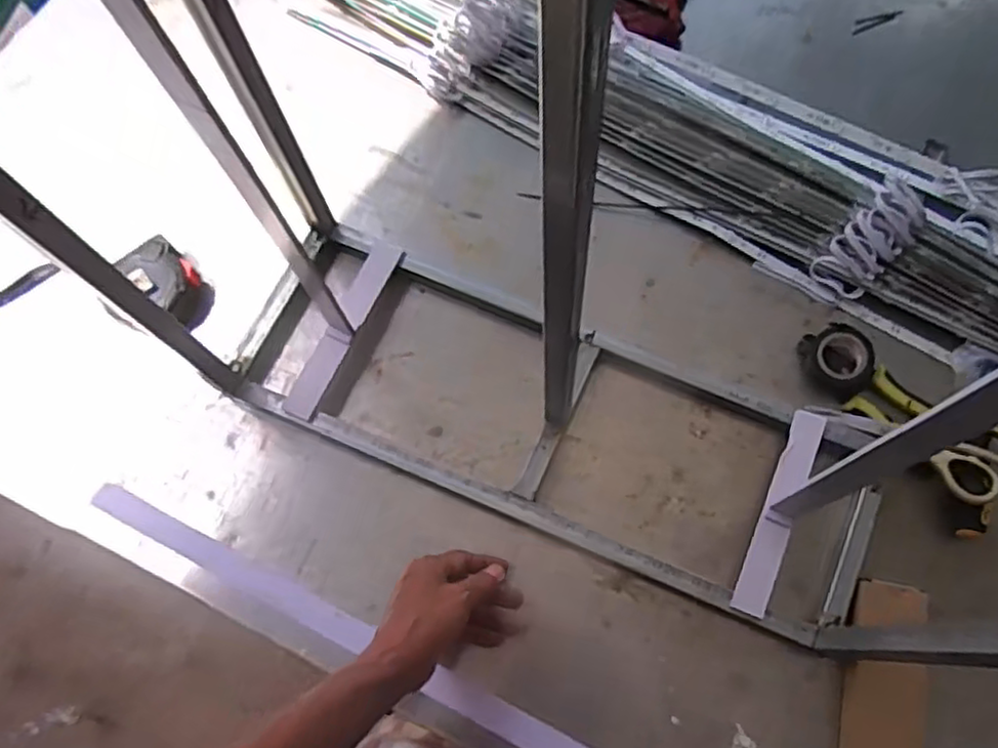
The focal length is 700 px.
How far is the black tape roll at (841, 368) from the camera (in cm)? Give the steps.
Edge pixels: (804, 334), (847, 401)
Actual size ≈ 7.7 cm
Size in the image = √((847 − 804)² + (401 − 334)²) = 80 px
Depth = focal length × actual size ÷ size in the image = 700 × 7.7 ÷ 80 = 67.4 cm
